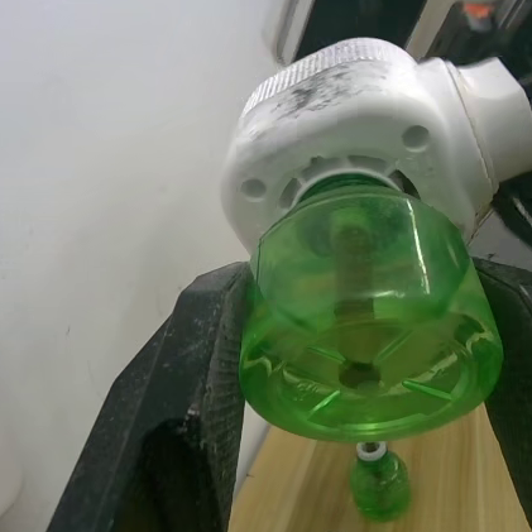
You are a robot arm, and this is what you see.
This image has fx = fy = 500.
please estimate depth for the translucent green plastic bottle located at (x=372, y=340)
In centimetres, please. 7.5 cm, roughly.
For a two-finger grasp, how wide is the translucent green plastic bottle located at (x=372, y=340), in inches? My estimate is 1.5 in.
